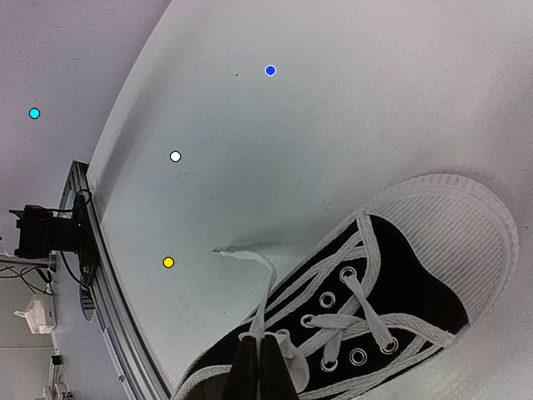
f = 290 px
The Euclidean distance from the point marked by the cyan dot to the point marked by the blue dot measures 507 mm.
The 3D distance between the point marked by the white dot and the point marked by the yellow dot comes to 122 mm.
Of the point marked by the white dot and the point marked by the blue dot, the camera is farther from the point marked by the white dot.
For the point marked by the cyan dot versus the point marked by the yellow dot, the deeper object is the point marked by the cyan dot.
